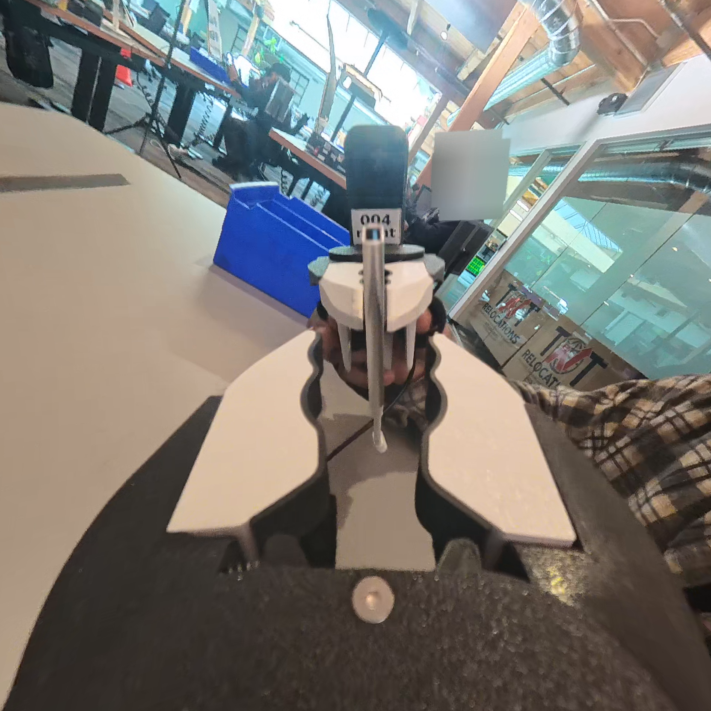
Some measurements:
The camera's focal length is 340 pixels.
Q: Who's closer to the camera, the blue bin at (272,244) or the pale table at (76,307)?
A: The pale table
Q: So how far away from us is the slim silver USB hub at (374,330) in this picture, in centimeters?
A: 14.3 cm
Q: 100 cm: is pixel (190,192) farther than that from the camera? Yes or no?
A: No
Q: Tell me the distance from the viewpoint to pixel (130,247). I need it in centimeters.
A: 40.1 cm
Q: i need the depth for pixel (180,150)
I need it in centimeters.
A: 338.9 cm
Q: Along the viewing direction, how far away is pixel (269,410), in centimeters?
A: 8.9 cm
